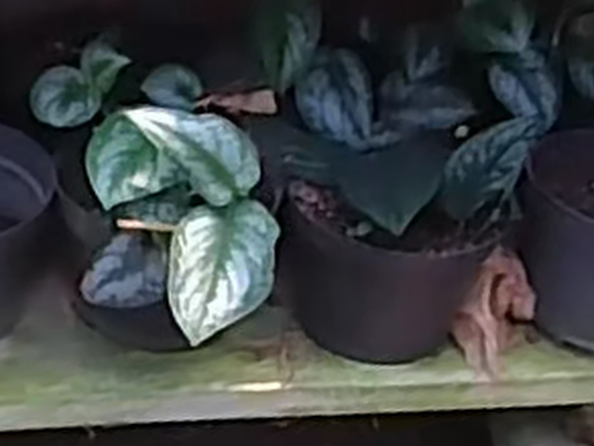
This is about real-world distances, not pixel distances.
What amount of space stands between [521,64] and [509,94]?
0.089 ft

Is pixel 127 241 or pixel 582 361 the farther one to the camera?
pixel 582 361

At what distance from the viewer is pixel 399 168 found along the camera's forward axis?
37.40 inches

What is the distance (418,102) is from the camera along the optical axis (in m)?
1.05

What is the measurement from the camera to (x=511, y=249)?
104.8 cm

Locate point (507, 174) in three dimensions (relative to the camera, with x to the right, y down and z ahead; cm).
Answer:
(15.6, -3.6, 91.2)

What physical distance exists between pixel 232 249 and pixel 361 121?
302mm

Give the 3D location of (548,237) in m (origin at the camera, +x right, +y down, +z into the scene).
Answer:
(0.205, 0.012, 1.002)

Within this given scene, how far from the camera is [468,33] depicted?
99.2 centimetres

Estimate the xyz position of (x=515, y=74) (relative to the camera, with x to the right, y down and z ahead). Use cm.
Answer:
(18.2, -12.3, 103.0)

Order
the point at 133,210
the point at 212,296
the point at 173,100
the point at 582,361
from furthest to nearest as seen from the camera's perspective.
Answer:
the point at 582,361 → the point at 173,100 → the point at 133,210 → the point at 212,296

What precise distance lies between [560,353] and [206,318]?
420 millimetres

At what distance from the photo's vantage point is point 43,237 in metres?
1.01

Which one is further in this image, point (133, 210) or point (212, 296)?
point (133, 210)

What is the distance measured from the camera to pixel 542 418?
1024 mm

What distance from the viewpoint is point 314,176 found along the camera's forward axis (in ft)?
3.15

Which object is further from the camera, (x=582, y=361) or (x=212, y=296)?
(x=582, y=361)

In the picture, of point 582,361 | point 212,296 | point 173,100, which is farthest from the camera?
point 582,361

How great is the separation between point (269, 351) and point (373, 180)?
0.534 ft

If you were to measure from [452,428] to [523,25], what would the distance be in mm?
400

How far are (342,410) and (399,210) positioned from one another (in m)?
0.18

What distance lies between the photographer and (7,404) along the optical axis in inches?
33.72

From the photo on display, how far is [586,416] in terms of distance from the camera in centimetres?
102.5
